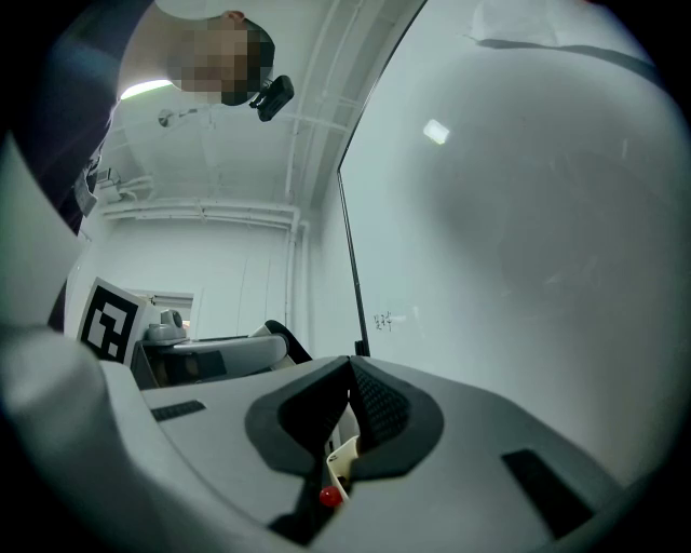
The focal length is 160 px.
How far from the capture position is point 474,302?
12.2 centimetres

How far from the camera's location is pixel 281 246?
2.113 m

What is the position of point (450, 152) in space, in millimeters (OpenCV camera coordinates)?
(110, -136, 136)

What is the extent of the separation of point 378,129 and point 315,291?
189.6 cm

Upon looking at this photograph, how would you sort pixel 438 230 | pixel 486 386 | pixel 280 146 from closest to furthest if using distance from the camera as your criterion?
pixel 486 386 < pixel 438 230 < pixel 280 146

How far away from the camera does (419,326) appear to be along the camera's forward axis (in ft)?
0.593

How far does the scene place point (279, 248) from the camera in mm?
2089

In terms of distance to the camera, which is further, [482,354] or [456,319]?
[456,319]

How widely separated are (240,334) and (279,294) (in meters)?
0.634

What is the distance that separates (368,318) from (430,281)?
0.496 ft

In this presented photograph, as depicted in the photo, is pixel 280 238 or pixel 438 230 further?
pixel 280 238

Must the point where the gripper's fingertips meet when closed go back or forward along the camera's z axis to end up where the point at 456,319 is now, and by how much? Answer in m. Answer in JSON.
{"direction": "forward", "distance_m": 0.031}

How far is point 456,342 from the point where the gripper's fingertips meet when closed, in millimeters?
113

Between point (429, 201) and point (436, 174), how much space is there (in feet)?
0.110

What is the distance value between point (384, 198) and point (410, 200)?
0.070 metres

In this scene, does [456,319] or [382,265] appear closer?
[456,319]

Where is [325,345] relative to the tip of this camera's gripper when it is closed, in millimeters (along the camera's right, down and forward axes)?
(-277, 744, 1694)

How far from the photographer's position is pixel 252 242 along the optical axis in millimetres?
1986

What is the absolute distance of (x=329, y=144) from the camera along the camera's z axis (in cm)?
172.7

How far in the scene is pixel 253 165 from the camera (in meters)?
1.876

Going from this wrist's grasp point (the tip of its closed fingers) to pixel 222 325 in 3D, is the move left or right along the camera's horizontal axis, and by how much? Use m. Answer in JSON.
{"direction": "left", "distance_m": 1.387}

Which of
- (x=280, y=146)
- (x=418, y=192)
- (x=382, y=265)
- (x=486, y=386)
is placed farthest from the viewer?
(x=280, y=146)

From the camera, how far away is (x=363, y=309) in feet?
1.026

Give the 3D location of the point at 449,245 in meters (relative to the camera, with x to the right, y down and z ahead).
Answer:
(0.101, -0.031, 0.148)

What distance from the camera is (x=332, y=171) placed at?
79.29 inches

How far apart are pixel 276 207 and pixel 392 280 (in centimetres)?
206.3

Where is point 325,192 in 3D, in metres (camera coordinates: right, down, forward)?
(-0.370, -1.269, 2.291)
